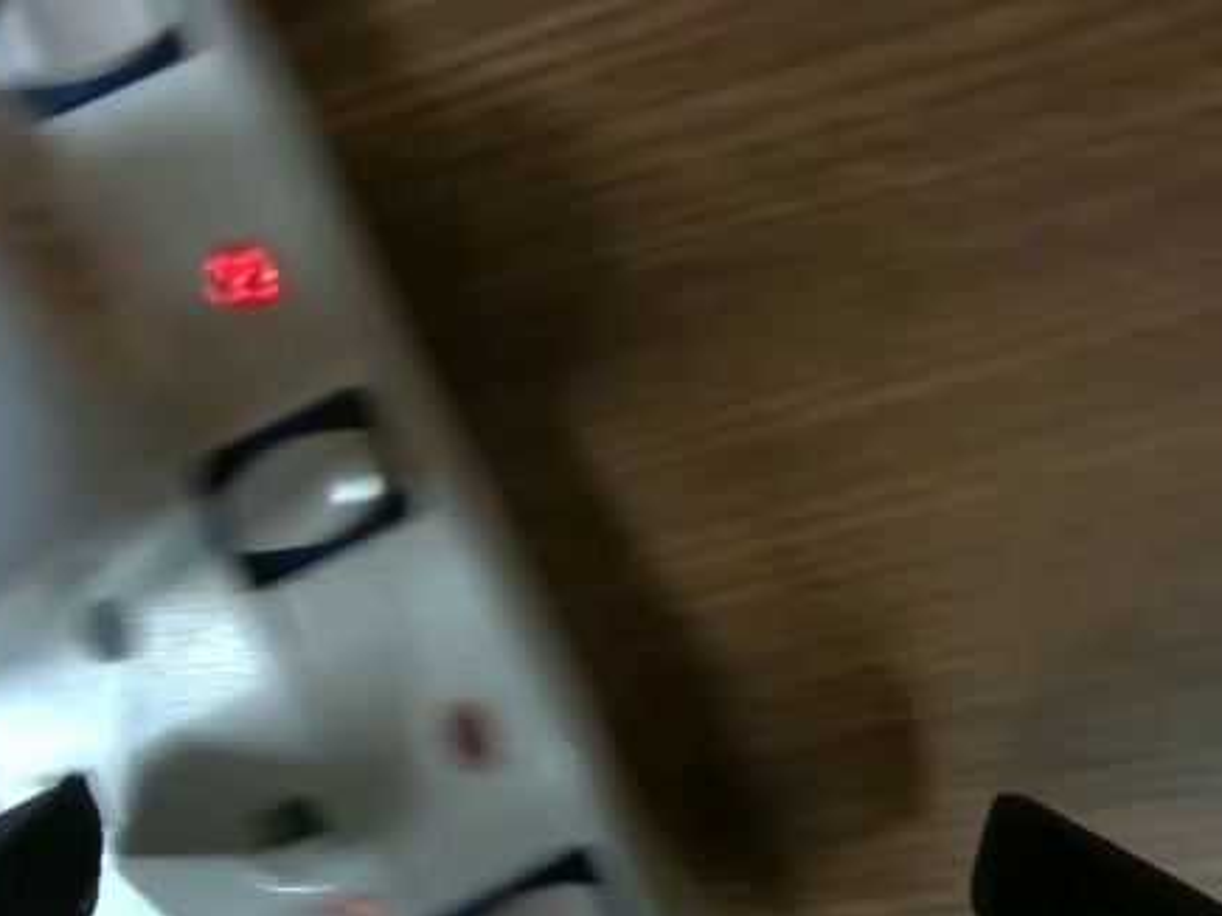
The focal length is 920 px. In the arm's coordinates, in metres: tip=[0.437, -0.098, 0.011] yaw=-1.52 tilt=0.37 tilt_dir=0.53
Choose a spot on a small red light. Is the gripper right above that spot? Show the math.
Small red light: at (240, 268)
Where the gripper would land: (537, 837)
Error right in the picture ≈ -0.031 m
Error up in the picture ≈ 0.059 m
Picture right, in the arm's axes = (cos(yaw), sin(yaw)) = (cos(-1.52), sin(-1.52)) = (0.051, -0.999)
Picture up, in the arm's axes = (-sin(yaw), cos(yaw)) = (0.999, 0.051)
Move = error right × picture right + error up × picture up = -0.031 × (0.051, -0.999) + 0.059 × (0.999, 0.051) = (0.057, 0.034) m
New position = tip + move = (0.437, -0.098) + (0.057, 0.034) = (0.494, -0.064) m
Length of the move = √(0.057² + 0.034²) = 0.066 m
Lined up (within 0.02 m)? 0.066 ≥ 0.02, so no
